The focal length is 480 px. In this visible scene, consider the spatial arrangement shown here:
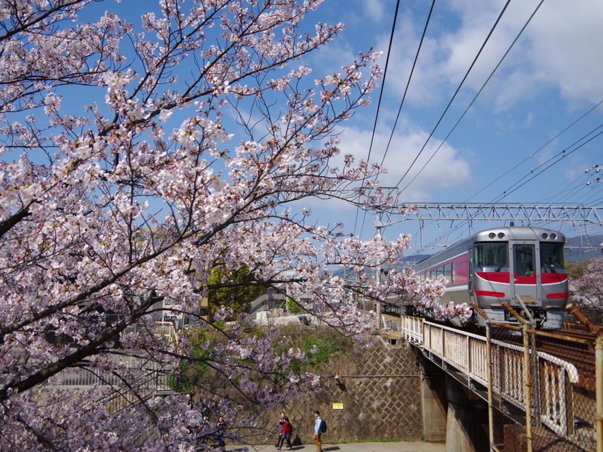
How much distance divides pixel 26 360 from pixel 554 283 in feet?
43.5

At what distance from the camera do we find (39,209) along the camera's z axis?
3422 millimetres

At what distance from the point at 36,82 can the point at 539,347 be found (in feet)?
28.7

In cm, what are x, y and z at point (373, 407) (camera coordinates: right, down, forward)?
(300, 756, 2008)

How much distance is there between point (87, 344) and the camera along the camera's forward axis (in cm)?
504

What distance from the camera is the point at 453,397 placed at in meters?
16.6

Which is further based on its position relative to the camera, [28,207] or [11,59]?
[11,59]

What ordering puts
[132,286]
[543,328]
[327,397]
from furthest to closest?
[327,397]
[543,328]
[132,286]

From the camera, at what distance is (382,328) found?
936 inches

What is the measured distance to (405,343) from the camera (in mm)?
21185

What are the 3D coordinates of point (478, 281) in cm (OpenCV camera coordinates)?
(509, 160, 1396)

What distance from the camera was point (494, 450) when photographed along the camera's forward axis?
6.44 meters

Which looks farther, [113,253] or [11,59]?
[11,59]

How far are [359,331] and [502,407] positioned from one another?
229 cm

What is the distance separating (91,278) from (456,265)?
1402 centimetres

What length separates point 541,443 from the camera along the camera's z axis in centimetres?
525

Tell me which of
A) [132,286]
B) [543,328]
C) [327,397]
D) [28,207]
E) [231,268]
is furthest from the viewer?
[327,397]

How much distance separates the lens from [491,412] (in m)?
6.87

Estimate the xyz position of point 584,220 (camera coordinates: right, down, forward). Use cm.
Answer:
(1418, -26, 2443)

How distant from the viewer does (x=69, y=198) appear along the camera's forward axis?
479cm

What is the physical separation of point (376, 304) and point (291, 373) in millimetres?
15543

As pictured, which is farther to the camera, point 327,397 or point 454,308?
point 327,397

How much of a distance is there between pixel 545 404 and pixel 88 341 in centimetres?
514
